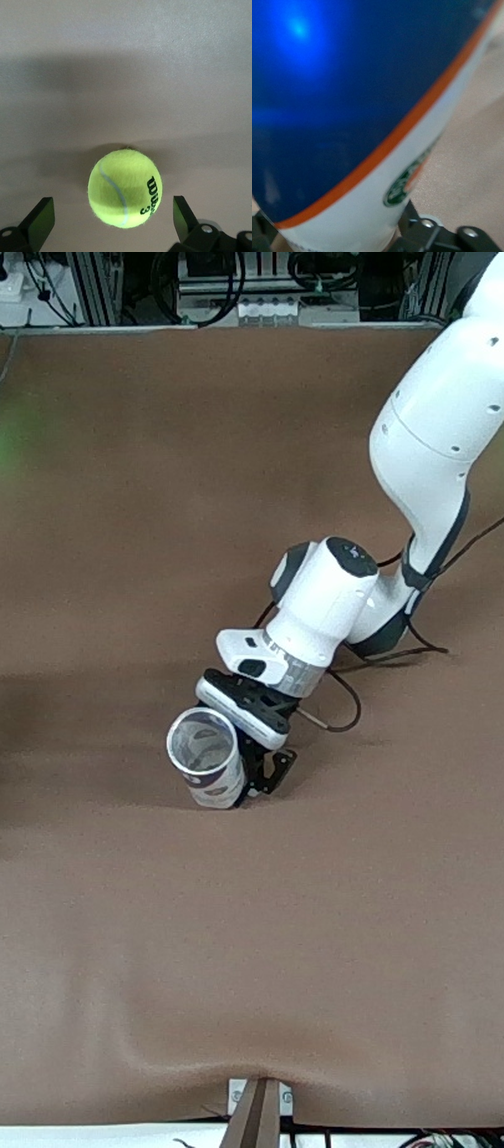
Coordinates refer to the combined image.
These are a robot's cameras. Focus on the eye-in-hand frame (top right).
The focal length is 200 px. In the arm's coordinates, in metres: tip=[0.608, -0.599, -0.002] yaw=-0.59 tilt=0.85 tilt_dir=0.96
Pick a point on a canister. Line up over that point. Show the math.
Canister: pixel (342, 105)
Where the gripper would land: (342, 205)
Error right in the image ≈ 0.004 m
Error up in the image ≈ -0.006 m (measured in the arm's xy plane; from this camera angle, the point appears above the landing spot)
Image right, in the arm's axes = (cos(yaw), sin(yaw)) = (cos(-0.59), sin(-0.59)) = (0.831, -0.556)
Image up, in the arm's axes = (-sin(yaw), cos(yaw)) = (0.556, 0.831)
Move = error right * image right + error up * image up = 0.004 * (0.831, -0.556) + (-0.006) * (0.556, 0.831) = (0.000, -0.007) m
Goal = tip + move = (0.608, -0.599) + (0.000, -0.007) = (0.608, -0.606) m
Distance to move = sqrt(0.000^2 + (-0.007)^2) = 0.007 m
Lined up before the move (within 0.02 m)? 0.007 < 0.02, so yes
